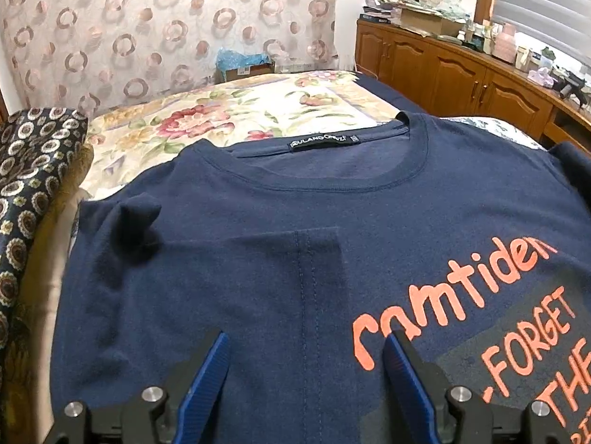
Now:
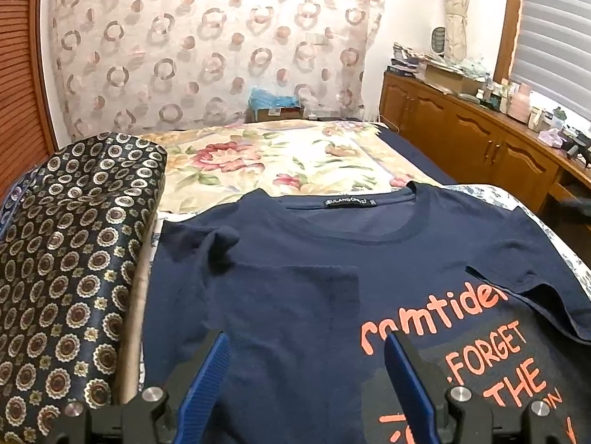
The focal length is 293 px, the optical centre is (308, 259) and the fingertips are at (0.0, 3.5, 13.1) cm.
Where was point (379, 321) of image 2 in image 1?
[379, 312]
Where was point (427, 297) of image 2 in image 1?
[445, 263]
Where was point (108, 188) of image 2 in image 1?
[10, 177]
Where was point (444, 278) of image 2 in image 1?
[464, 234]
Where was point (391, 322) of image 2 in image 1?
[398, 311]
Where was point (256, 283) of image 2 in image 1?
[190, 270]
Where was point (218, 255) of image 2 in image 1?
[138, 236]
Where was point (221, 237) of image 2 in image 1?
[131, 211]
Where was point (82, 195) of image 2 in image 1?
out of view
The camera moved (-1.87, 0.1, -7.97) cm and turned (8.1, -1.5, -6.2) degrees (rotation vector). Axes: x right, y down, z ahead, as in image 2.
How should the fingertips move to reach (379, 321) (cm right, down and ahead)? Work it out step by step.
Same point in image 1: (379, 312)
Lens distortion: small
Without the rotation = (379, 312) rotated by (-8.1, 1.5, 6.2) degrees = (381, 365)
Disparity in y = 365 - 321 = 44 px
Pixels from centre = 365 - 259 = 106 px
Depth = (focal length · move down - pixels from centre · move ahead) / disparity = (293 · 0.1 - 106 · (-7.97)) / 44 = (29.3 - (-844.82)) / 44 = 874.12 / 44 = 19.9 cm
Right of the camera ≈ 5.0 cm
Down from the camera ≈ 4.4 cm
Offset = (right, down, depth) - fingertips = (5.0, 4.4, 19.9) - (0.0, 3.5, 13.1) = (5.0, 0.9, 6.8) cm
Between the fingers? no
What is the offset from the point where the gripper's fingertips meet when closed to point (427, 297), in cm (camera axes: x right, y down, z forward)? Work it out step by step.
Same point in image 1: (445, 263)
Lens distortion: small
Without the rotation = (445, 263) rotated by (-8.1, 1.5, 6.2) degrees = (453, 321)
Disparity in x = 453 - 427 = 26 px
Pixels from centre = 453 - 308 = 145 px
Depth = (focal length · move right - pixels from centre · move ahead) / disparity = (293 · (-1.87) - 145 · (-7.97)) / 26 = (-547.91 - (-1155.65)) / 26 = 607.74 / 26 = 23.4 cm
Right of the camera ≈ 10.2 cm
Down from the camera ≈ 3.2 cm
Offset = (right, down, depth) - fingertips = (10.2, 3.2, 23.4) - (0.0, 3.5, 13.1) = (10.2, -0.3, 10.3) cm
Between the fingers? no
